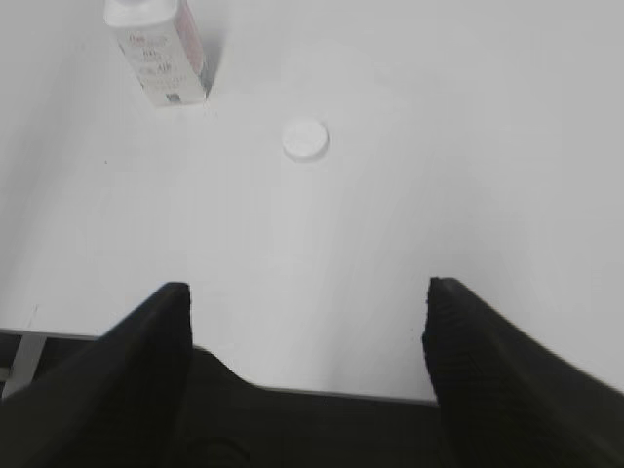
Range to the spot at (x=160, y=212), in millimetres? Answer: about 402 millimetres
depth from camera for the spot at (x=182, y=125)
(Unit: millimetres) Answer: about 440 millimetres
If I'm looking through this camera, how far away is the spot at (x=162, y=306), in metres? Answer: about 0.101 metres
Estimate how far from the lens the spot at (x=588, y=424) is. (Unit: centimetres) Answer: about 6.3 centimetres
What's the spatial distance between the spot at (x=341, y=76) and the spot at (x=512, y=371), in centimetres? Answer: about 39.9 centimetres
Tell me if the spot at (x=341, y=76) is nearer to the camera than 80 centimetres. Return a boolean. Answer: true
